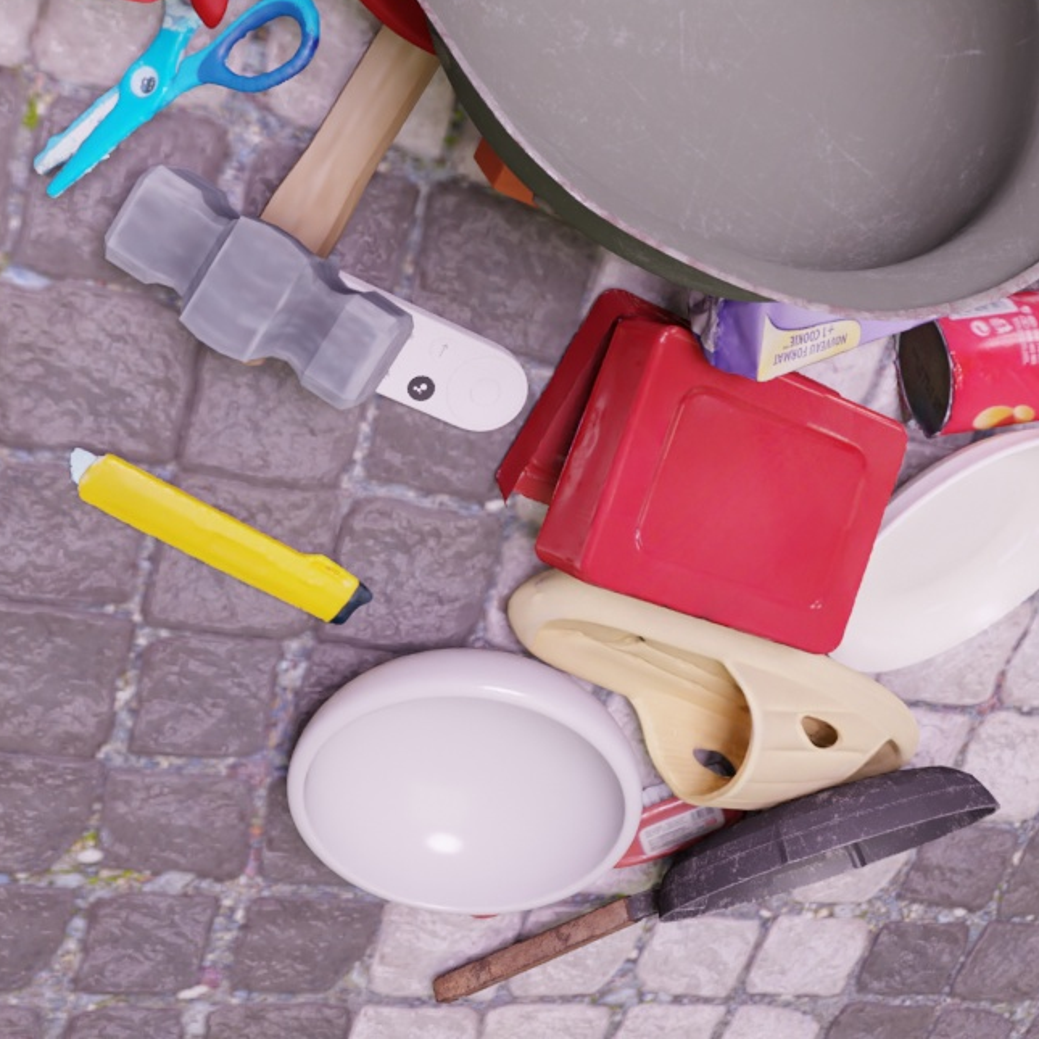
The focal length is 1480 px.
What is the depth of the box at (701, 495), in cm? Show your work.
Opposite edges: (535, 404), (867, 562)
Actual span across the view ≈ 17.6 cm
Span in the image = √((867 − 535)² + (562 − 404)²) = 368 px
Distance = focal length × actual span ÷ span in the image = 1480 × 17.6 ÷ 368 = 70.8 cm
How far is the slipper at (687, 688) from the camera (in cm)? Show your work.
Opposite edges: (507, 616), (917, 748)
Actual span across the view ≈ 22.7 cm
Span in the image = √((917 − 507)² + (748 − 616)²) = 431 px
Distance = focal length × actual span ÷ span in the image = 1480 × 22.7 ÷ 431 = 77.9 cm
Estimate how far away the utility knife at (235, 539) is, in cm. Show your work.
Opposite edges: (69, 466), (362, 606)
Actual span across the view ≈ 15.3 cm
Span in the image = √((362 − 69)² + (606 − 466)²) = 325 px
Distance = focal length × actual span ÷ span in the image = 1480 × 15.3 ÷ 325 = 69.7 cm
